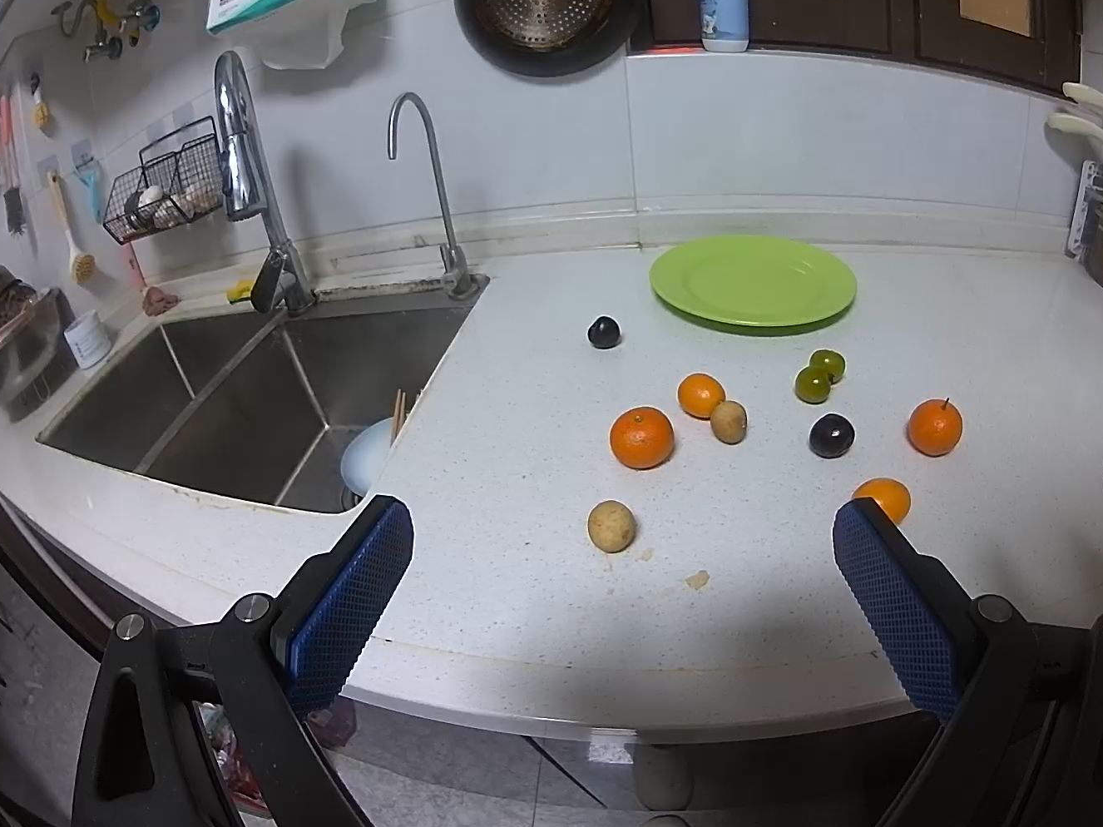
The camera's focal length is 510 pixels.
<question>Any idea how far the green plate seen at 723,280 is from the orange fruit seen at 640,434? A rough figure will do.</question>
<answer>28 centimeters</answer>
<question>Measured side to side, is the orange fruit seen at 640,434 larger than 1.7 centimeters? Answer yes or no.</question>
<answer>yes</answer>
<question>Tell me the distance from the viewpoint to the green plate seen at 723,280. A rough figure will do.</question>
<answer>54 centimeters</answer>
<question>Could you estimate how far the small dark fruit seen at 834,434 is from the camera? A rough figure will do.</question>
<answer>31 centimeters</answer>
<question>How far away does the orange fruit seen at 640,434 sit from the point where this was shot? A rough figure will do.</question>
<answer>32 centimeters</answer>
